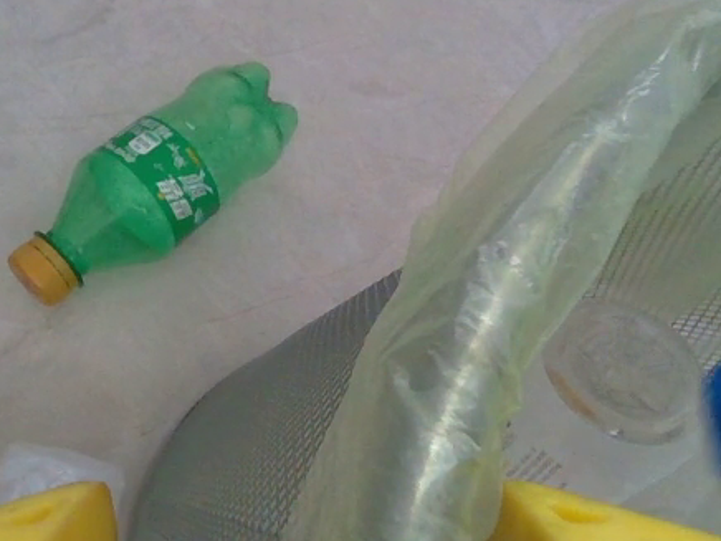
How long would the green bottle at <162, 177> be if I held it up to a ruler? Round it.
That's around 6 inches.
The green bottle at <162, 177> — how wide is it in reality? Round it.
Around 2 inches, I'd say.
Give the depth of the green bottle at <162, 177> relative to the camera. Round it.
I'd estimate 12 inches.
